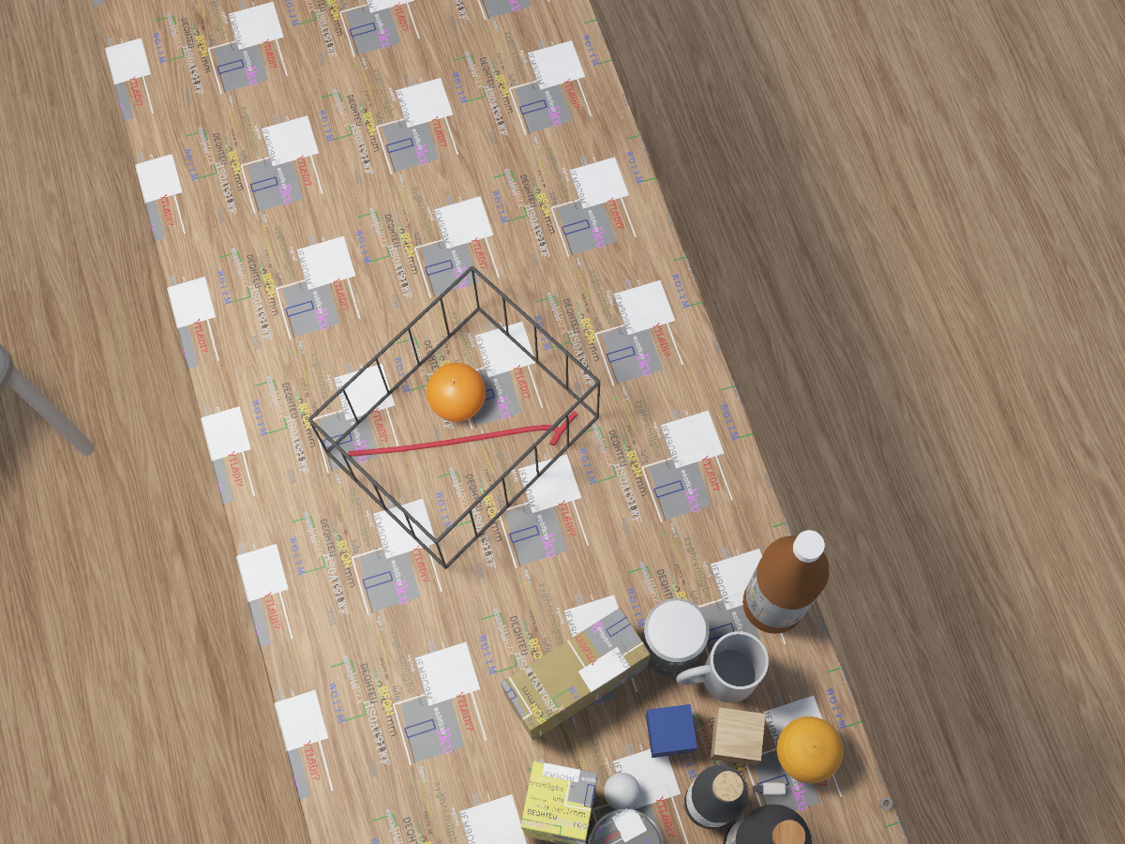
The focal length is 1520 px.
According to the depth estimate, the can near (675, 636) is 1.73 m from the camera.
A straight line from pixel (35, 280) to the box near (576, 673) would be 1.67 m long.
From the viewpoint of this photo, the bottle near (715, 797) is 1.58 m away.
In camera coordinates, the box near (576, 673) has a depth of 1.72 m.
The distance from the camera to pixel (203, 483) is 2.79 m.
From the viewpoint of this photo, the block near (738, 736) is 1.75 m away.
